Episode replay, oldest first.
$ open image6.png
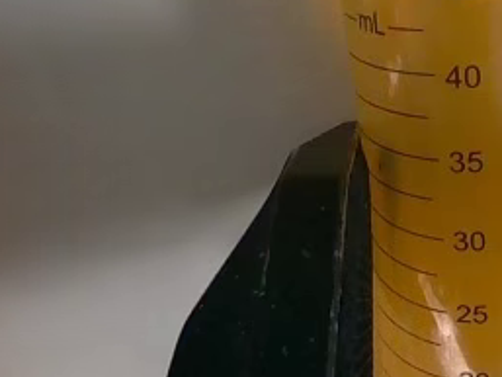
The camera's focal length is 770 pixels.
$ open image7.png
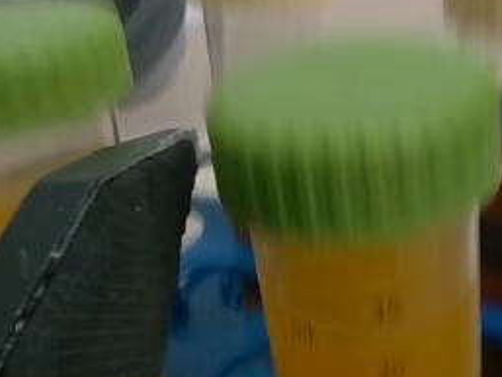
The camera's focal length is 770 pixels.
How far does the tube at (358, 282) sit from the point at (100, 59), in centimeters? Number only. 6.1
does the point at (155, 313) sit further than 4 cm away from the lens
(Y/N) Y.
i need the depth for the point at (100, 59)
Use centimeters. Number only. 12.9
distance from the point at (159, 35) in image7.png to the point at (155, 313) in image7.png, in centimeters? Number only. 35.2
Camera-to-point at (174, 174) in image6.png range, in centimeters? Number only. 11.3
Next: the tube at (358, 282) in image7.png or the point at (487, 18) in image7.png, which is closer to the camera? tube at (358, 282) in image7.png
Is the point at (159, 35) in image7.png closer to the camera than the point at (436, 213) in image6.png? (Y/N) N.
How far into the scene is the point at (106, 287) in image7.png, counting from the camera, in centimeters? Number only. 7.7
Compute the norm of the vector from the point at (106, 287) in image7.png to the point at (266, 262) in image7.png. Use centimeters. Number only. 2.5
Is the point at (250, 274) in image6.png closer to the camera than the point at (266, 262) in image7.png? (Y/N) Y.
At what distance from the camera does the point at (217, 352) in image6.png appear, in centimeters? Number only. 6.7
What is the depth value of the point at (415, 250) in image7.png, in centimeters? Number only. 9.1
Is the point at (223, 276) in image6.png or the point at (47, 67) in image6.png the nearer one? point at (223, 276) in image6.png
